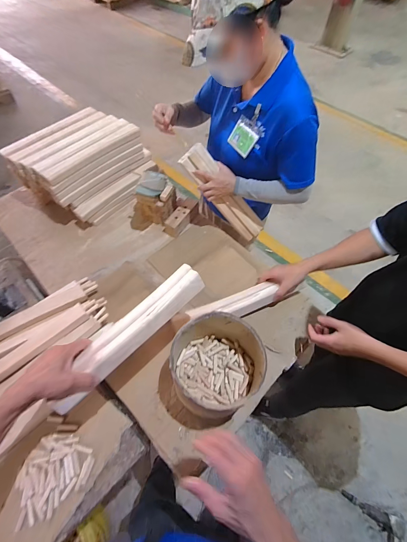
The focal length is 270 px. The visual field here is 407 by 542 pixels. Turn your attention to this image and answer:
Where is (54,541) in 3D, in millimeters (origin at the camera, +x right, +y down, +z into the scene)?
(-308, 558, 549)

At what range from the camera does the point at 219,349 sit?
735 mm

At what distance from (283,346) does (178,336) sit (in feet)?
1.141

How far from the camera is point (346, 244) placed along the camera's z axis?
2.388ft

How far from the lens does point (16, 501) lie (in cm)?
57.4

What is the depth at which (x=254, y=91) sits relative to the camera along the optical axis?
731 mm

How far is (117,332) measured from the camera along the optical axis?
553 millimetres

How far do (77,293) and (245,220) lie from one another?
23.24 inches

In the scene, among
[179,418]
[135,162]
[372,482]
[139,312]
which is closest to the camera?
[139,312]

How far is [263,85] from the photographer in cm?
70.2

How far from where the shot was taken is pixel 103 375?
1.650 ft

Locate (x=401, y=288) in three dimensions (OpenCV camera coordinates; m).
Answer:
(0.436, 0.038, 0.587)

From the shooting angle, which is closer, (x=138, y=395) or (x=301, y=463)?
(x=138, y=395)

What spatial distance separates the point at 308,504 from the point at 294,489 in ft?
0.233

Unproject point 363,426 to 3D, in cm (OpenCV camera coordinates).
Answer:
(79.1, 76.7, 131.5)

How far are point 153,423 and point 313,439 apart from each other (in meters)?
1.008

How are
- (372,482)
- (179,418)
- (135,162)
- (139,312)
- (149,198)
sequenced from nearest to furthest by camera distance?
1. (139,312)
2. (179,418)
3. (149,198)
4. (135,162)
5. (372,482)

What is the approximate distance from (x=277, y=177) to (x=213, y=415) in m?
0.689

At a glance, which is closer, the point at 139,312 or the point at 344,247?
the point at 139,312

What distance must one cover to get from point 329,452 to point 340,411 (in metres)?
0.189

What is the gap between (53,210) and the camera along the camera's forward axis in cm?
100.9

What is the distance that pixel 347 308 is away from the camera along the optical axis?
0.807 metres

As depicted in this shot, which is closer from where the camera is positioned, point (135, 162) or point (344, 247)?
point (344, 247)
